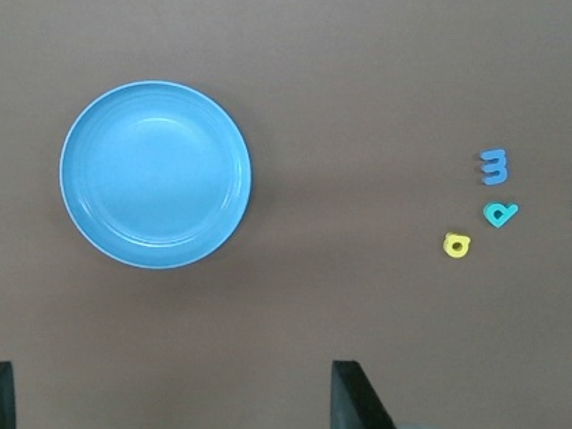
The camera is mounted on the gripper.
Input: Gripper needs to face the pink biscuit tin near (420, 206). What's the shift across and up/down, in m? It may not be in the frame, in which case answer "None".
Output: None
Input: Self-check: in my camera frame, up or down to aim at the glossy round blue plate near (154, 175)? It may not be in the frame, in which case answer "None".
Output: Up
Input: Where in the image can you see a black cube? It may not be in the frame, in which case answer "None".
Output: None
